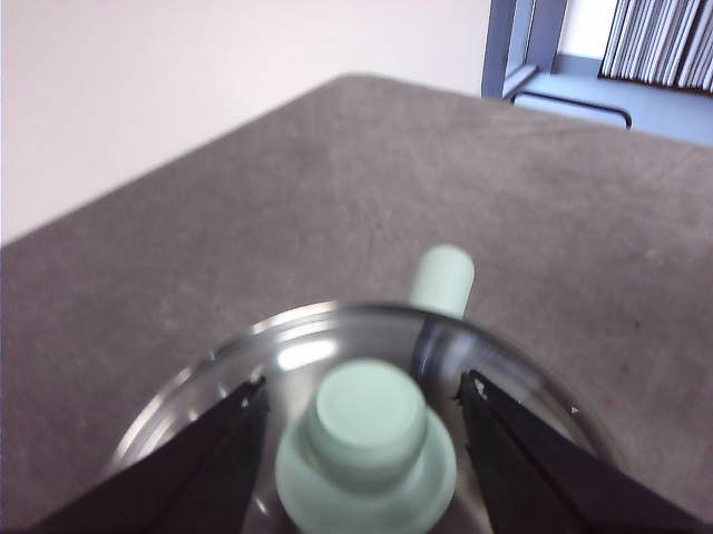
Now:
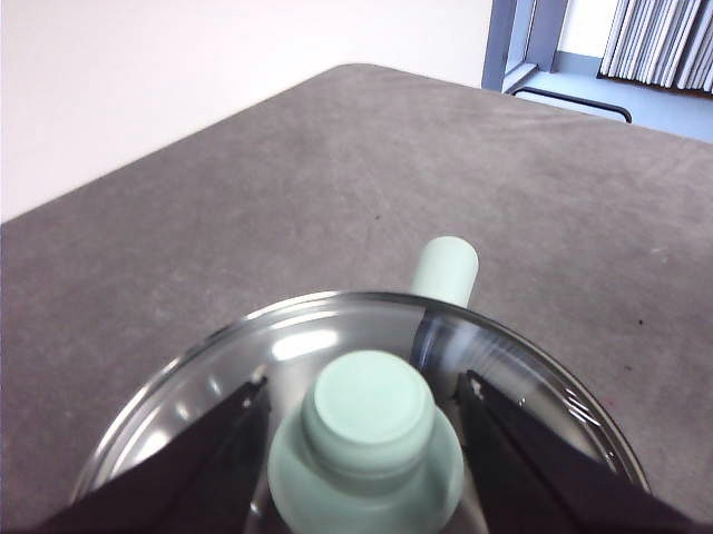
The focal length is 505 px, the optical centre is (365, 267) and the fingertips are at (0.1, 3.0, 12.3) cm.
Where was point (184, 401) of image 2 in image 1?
[194, 407]
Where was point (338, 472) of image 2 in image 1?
[338, 473]
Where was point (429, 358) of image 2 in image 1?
[429, 365]
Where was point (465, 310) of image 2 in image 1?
[460, 322]
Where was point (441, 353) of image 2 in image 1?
[441, 360]
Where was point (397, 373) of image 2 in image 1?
[392, 382]
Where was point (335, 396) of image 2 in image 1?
[336, 404]
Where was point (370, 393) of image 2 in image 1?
[367, 401]
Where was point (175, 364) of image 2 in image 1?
[188, 375]
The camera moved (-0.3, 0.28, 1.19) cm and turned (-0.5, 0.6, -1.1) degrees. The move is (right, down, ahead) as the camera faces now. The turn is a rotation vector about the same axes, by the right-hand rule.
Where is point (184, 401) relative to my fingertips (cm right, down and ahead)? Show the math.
In image 1: (194, 407)
Lens distortion: small
Without the rotation = (194, 407) rotated by (0.5, -0.6, 1.1) degrees = (186, 399)
Disparity in x = 186 - 184 = 2 px, too small to triangulate
Depth: about 17.0 cm
Right of the camera = (x - centre x) * depth / focal length = (184 - 365) * 17.0 / 505 = -6.1 cm
Down from the camera = (y - centre y) * depth / focal length = (401 - 267) * 17.0 / 505 = 4.5 cm
Offset = (right, down, depth) - fingertips = (-6.1, 4.5, 17.0) - (0.1, 3.0, 12.3) = (-6.2, 1.5, 4.7) cm
If I closed now, would that point be between the fingertips? no
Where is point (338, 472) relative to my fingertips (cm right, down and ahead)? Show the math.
In image 1: (338, 473)
Lens distortion: small
Without the rotation = (338, 473) rotated by (0.5, -0.6, 1.1) degrees = (329, 467)
Disparity in x = 329 - 338 = -9 px, too small to triangulate
Depth: about 11.2 cm
Right of the camera = (x - centre x) * depth / focal length = (338 - 365) * 11.2 / 505 = -0.6 cm
Down from the camera = (y - centre y) * depth / focal length = (472 - 267) * 11.2 / 505 = 4.5 cm
Offset = (right, down, depth) - fingertips = (-0.6, 4.5, 11.2) - (0.1, 3.0, 12.3) = (-0.7, 1.5, -1.1) cm
If I closed now, would that point be between the fingertips? maybe
